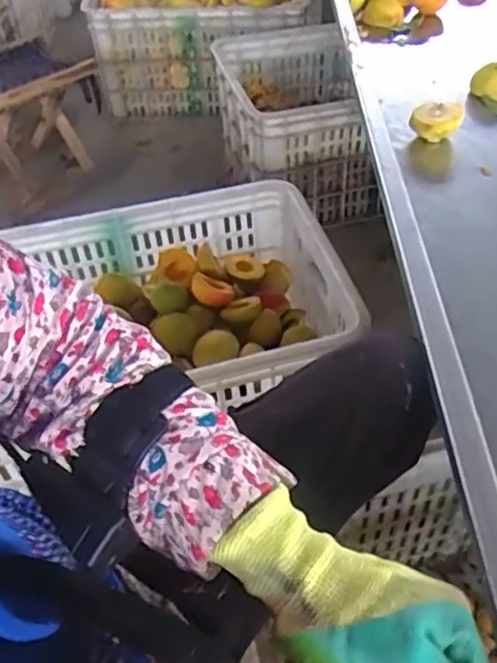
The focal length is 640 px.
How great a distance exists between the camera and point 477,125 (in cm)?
80.5

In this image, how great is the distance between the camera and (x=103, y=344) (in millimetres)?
343

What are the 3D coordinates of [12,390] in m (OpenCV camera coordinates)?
(-0.124, 0.031, 0.338)

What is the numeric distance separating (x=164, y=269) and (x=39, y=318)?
0.623 metres

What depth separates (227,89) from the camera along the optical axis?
127.4 cm

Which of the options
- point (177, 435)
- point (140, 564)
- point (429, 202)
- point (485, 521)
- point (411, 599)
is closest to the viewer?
point (411, 599)

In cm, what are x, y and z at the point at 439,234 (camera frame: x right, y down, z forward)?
(20.2, -10.3, 66.7)

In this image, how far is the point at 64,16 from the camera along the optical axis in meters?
2.178

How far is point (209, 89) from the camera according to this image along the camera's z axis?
160.5cm

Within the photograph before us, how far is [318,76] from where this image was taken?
1368 mm

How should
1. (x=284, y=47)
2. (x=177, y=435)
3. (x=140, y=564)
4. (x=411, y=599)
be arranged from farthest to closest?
(x=284, y=47), (x=140, y=564), (x=177, y=435), (x=411, y=599)

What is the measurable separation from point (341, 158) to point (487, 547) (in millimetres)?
902

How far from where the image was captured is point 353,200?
1.154 metres

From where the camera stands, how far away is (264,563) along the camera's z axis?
0.289 meters

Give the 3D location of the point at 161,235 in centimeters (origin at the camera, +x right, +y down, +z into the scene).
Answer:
(-12.9, -14.3, 95.1)

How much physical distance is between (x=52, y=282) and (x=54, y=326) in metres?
0.028

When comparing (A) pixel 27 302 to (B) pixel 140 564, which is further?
(B) pixel 140 564

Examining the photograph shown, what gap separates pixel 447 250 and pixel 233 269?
1.390 ft

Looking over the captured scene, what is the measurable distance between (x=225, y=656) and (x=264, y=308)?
0.567 metres

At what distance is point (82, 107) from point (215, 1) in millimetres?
473

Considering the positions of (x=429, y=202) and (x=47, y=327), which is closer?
(x=47, y=327)

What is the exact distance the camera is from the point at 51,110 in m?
1.427

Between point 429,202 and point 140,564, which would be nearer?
point 140,564
